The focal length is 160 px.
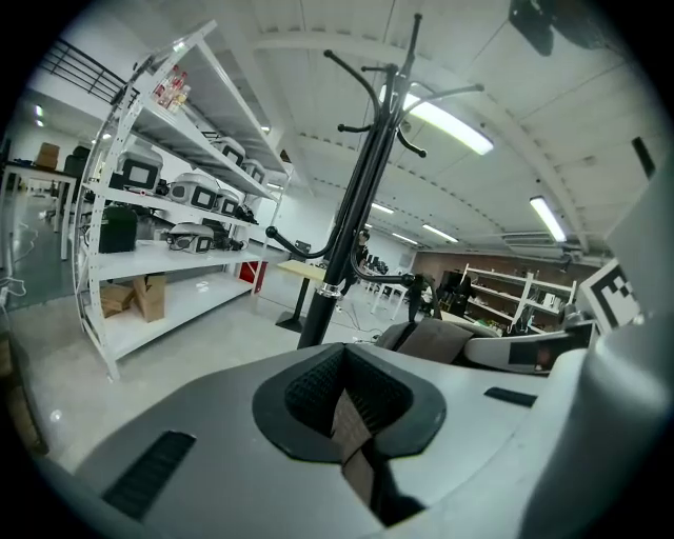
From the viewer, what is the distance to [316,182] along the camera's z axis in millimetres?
4462

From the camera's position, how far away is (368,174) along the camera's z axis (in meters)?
0.27

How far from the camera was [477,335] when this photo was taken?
0.14m

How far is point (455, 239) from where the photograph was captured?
3884 millimetres

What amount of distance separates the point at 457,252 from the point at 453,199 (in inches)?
106.92

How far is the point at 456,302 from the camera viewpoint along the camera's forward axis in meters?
3.62

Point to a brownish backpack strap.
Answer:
(353, 422)

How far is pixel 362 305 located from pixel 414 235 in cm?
322.6

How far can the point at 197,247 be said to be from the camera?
112.7 cm

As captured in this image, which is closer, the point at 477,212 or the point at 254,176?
the point at 254,176

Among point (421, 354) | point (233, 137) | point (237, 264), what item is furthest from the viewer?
point (237, 264)

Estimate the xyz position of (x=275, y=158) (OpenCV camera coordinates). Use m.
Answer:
(-0.723, -1.260, 1.539)

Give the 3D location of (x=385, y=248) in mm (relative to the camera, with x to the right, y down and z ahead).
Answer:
(1599, -654, 5233)

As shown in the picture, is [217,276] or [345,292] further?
[345,292]

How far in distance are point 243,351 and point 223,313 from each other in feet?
2.01

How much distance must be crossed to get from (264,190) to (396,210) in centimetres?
401.6

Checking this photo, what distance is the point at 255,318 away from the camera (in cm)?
166.5

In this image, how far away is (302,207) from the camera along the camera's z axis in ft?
15.71
